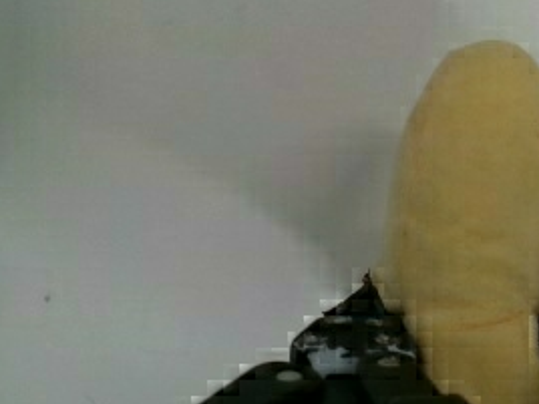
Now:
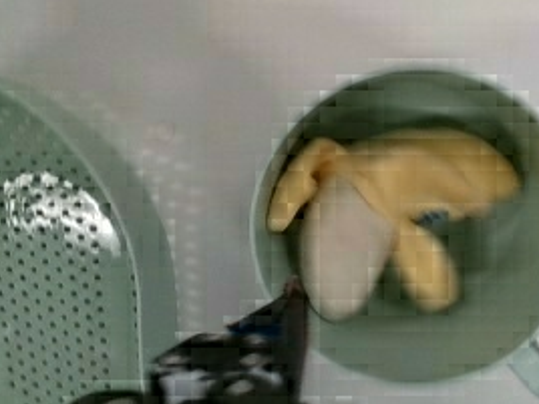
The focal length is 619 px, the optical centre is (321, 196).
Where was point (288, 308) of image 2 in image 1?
on the gripper
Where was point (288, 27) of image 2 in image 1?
out of view
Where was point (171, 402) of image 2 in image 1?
on the gripper
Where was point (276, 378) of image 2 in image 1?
on the gripper
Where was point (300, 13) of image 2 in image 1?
out of view
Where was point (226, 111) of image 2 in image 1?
out of view
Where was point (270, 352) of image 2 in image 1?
on the gripper
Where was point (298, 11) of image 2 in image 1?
out of view
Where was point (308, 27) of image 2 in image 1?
out of view
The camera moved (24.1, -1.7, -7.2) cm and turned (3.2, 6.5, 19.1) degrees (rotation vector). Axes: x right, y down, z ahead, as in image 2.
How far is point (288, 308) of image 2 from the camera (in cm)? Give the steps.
Same point in image 1: it moves with the camera, so can't triangulate
Estimated depth ≈ 14.4 cm
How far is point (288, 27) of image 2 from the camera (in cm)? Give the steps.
Same point in image 1: out of view, so can't triangulate
Estimated depth ≈ 30.3 cm
